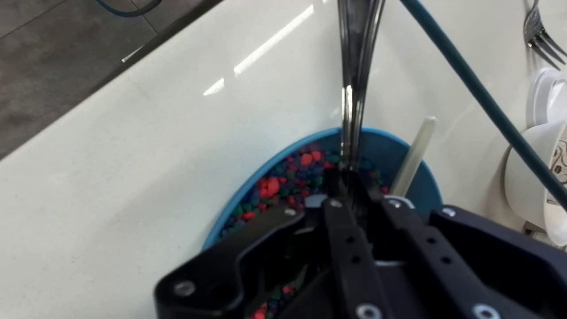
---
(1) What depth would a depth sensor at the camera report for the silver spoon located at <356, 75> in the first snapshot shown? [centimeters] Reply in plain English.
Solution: Approximately 14.9 centimeters.
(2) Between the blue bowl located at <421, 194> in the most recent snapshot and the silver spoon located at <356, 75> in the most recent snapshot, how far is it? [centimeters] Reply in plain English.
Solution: Approximately 10.4 centimeters.
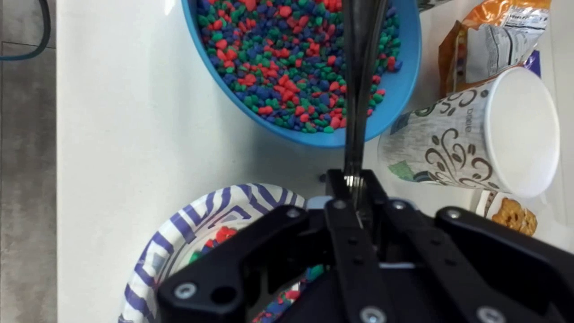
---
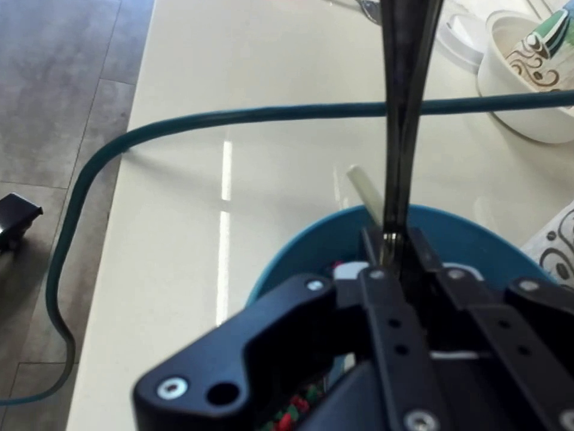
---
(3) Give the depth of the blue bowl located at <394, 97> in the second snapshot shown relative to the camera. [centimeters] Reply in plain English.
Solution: Depth: 24.1 centimeters.
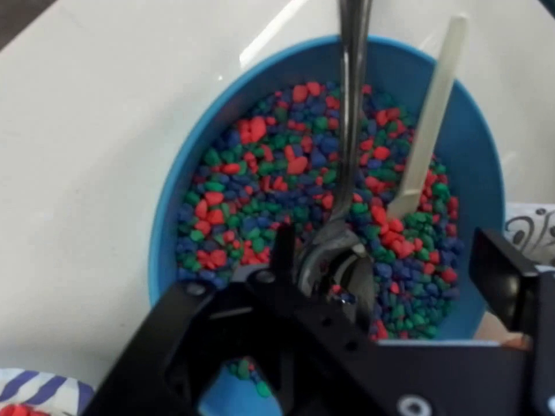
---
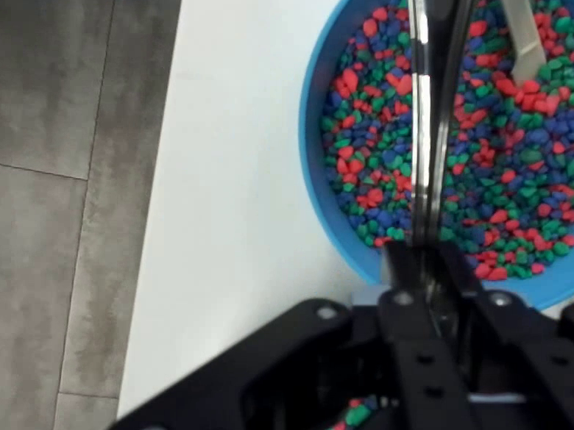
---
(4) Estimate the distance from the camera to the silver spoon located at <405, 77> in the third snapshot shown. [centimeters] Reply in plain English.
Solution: 14.8 centimeters.
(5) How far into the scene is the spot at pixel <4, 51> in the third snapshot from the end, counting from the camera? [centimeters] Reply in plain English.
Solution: The depth is 143.9 centimeters.
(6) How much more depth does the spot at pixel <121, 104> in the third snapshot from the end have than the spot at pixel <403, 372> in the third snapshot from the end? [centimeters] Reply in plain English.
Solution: Around 138.4 centimeters, I think.
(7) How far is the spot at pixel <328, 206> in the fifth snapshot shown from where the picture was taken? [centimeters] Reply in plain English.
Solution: 23.9 centimeters.
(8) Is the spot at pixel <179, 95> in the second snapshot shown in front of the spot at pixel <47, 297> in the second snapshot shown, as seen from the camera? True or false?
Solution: true
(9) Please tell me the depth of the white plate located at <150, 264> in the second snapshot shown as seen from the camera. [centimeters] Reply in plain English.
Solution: About 18.0 centimeters from the camera.
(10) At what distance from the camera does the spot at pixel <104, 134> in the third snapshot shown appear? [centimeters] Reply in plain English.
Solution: Maybe 137.3 centimeters.
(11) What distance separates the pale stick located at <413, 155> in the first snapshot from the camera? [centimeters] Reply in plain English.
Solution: The depth is 18.5 centimeters.
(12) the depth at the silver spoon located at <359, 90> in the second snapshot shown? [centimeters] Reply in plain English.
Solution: Maybe 15.0 centimeters.
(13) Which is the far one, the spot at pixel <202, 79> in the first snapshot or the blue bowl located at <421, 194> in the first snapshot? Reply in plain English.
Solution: I think the blue bowl located at <421, 194> in the first snapshot.
